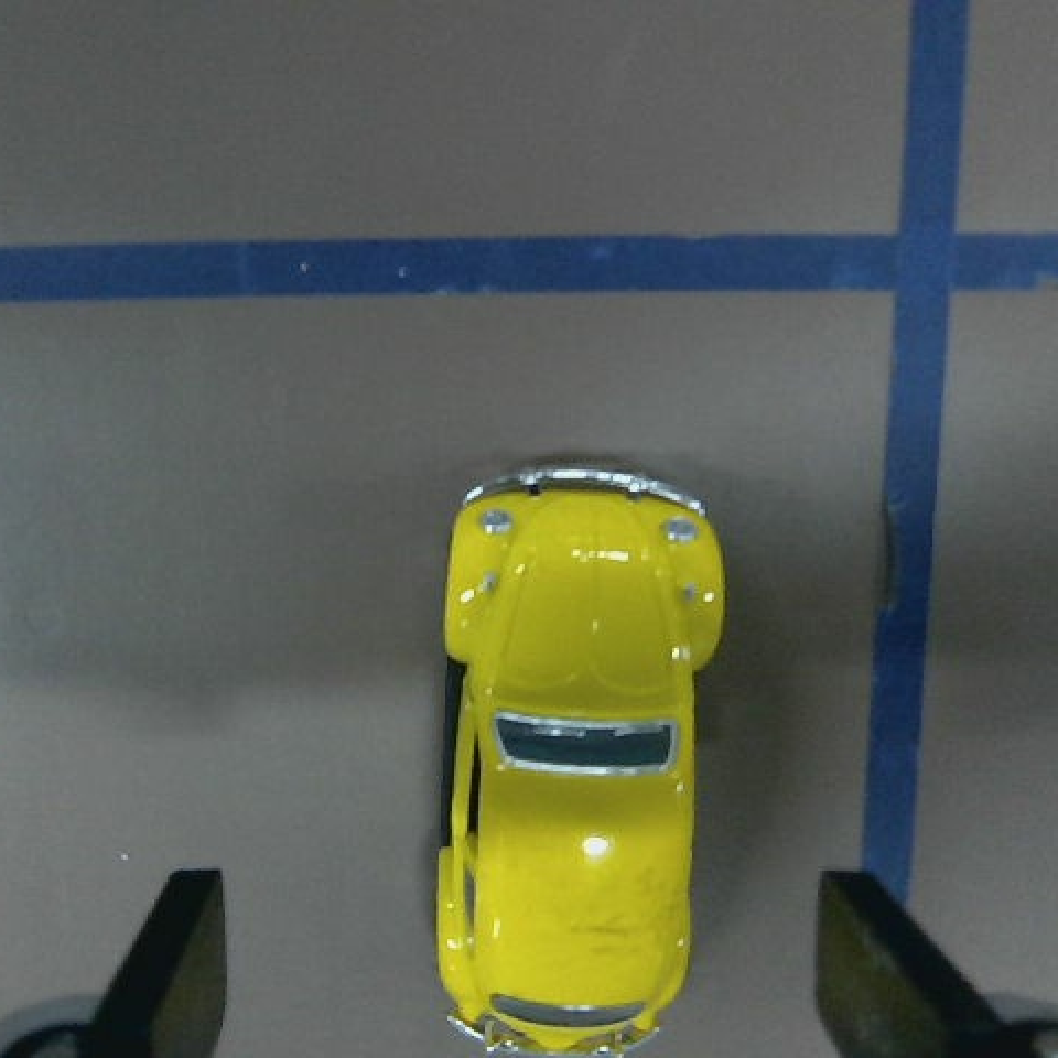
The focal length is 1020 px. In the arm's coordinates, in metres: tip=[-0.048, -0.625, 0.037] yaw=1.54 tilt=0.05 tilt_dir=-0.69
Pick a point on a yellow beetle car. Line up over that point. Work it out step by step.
Yellow beetle car: pixel (583, 772)
Where the gripper would land: (513, 872)
Offset right in the picture ≈ 0.011 m
Offset up in the picture ≈ 0.017 m
Picture right, in the arm's axes = (cos(yaw), sin(yaw)) = (cos(1.54), sin(1.54)) = (0.031, 1.000)
Picture up, in the arm's axes = (-sin(yaw), cos(yaw)) = (-1.000, 0.031)
Move = offset right · picture right + offset up · picture up = 0.011 · (0.031, 1.000) + 0.017 · (-1.000, 0.031) = (-0.017, 0.012) m
New position = tip + move = (-0.048, -0.625) + (-0.017, 0.012) = (-0.065, -0.613) m
Length of the move = √((-0.017)² + 0.012²) = 0.021 m
Lined up before the move (within 0.02 m)? 0.021 ≥ 0.02, so no
